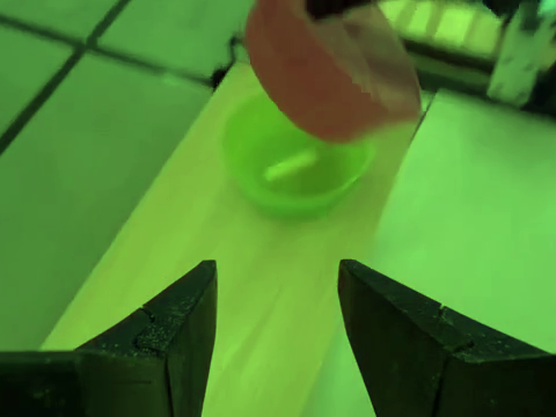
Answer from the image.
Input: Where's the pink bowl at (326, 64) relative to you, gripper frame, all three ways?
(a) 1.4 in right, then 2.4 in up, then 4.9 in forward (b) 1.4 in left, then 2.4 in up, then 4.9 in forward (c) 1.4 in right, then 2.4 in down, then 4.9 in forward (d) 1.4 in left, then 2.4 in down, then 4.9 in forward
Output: a
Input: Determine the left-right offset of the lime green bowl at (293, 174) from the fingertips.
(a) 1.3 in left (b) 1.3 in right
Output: b
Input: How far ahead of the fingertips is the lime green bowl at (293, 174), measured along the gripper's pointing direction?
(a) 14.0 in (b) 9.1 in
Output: b
